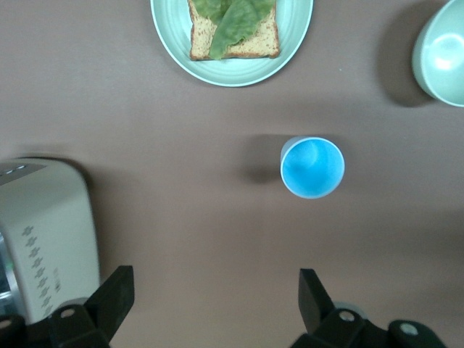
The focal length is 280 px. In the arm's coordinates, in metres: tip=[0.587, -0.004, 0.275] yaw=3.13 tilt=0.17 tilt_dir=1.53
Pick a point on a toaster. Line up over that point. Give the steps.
Toaster: pixel (48, 254)
Where the gripper would land: (228, 171)
Gap right in the image ≈ -0.212 m
Gap up in the image ≈ -0.066 m
Image right, in the arm's axes = (cos(yaw), sin(yaw)) = (cos(3.13), sin(3.13)) = (-1.000, 0.012)
Image up, in the arm's axes = (-sin(yaw), cos(yaw)) = (-0.012, -1.000)
Move = gap right * image right + gap up * image up = -0.212 * (-1.000, 0.012) + (-0.066) * (-0.012, -1.000) = (0.213, 0.063) m
Target = tip + move = (0.587, -0.004) + (0.213, 0.063) = (0.800, 0.059) m
Distance to move = sqrt(0.213^2 + 0.063^2) = 0.222 m
Lined up before the move (within 0.02 m)? 0.222 >= 0.02, so no
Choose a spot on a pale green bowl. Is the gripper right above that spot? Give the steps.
Pale green bowl: pixel (438, 48)
Where the gripper would land: (228, 171)
Gap right in the image ≈ 0.284 m
Gap up in the image ≈ 0.165 m
Image right, in the arm's axes = (cos(yaw), sin(yaw)) = (cos(3.13), sin(3.13)) = (-1.000, 0.012)
Image up, in the arm's axes = (-sin(yaw), cos(yaw)) = (-0.012, -1.000)
Move = gap right * image right + gap up * image up = 0.284 * (-1.000, 0.012) + 0.165 * (-0.012, -1.000) = (-0.286, -0.162) m
Target = tip + move = (0.587, -0.004) + (-0.286, -0.162) = (0.301, -0.166) m
Distance to move = sqrt((-0.286)^2 + (-0.162)^2) = 0.329 m
Lined up (within 0.02 m)? 0.329 >= 0.02, so no
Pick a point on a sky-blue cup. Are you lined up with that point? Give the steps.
Sky-blue cup: pixel (312, 159)
Where the gripper would land: (228, 171)
Gap right in the image ≈ 0.127 m
Gap up in the image ≈ 0.016 m
Image right, in the arm's axes = (cos(yaw), sin(yaw)) = (cos(3.13), sin(3.13)) = (-1.000, 0.012)
Image up, in the arm's axes = (-sin(yaw), cos(yaw)) = (-0.012, -1.000)
Move = gap right * image right + gap up * image up = 0.127 * (-1.000, 0.012) + 0.016 * (-0.012, -1.000) = (-0.127, -0.014) m
Target = tip + move = (0.587, -0.004) + (-0.127, -0.014) = (0.460, -0.018) m
Distance to move = sqrt((-0.127)^2 + (-0.014)^2) = 0.128 m
Lined up (within 0.02 m)? 0.128 >= 0.02, so no
